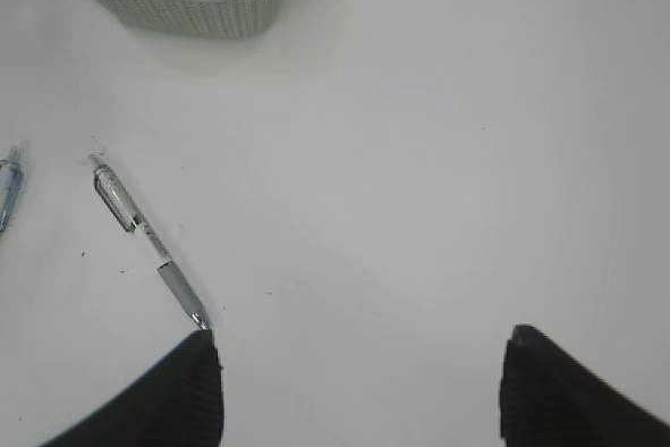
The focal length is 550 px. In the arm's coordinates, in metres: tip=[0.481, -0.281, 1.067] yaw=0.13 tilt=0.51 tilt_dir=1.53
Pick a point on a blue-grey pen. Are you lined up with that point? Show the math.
Blue-grey pen: pixel (11, 175)
Where the gripper would land: (314, 291)
Error right in the picture ≈ -0.209 m
Error up in the picture ≈ 0.082 m
Picture right, in the arm's axes = (cos(yaw), sin(yaw)) = (cos(0.13), sin(0.13)) = (0.992, 0.130)
Picture up, in the arm's axes = (-sin(yaw), cos(yaw)) = (-0.130, 0.992)
Move = error right × picture right + error up × picture up = -0.209 × (0.992, 0.130) + 0.082 × (-0.130, 0.992) = (-0.218, 0.054) m
Goal = tip + move = (0.481, -0.281) + (-0.218, 0.054) = (0.263, -0.227) m
Distance to move = √((-0.218)² + 0.054²) = 0.225 m
Lined up (within 0.02 m)? 0.225 ≥ 0.02, so no
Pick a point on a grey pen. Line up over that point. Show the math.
Grey pen: pixel (107, 183)
Where the gripper would land: (314, 291)
Error right in the picture ≈ -0.144 m
Error up in the picture ≈ 0.076 m
Picture right, in the arm's axes = (cos(yaw), sin(yaw)) = (cos(0.13), sin(0.13)) = (0.992, 0.130)
Picture up, in the arm's axes = (-sin(yaw), cos(yaw)) = (-0.130, 0.992)
Move = error right × picture right + error up × picture up = -0.144 × (0.992, 0.130) + 0.076 × (-0.130, 0.992) = (-0.153, 0.057) m
Goal = tip + move = (0.481, -0.281) + (-0.153, 0.057) = (0.328, -0.224) m
Distance to move = √((-0.153)² + 0.057²) = 0.163 m
Lined up before moving (within 0.02 m)? 0.163 ≥ 0.02, so no
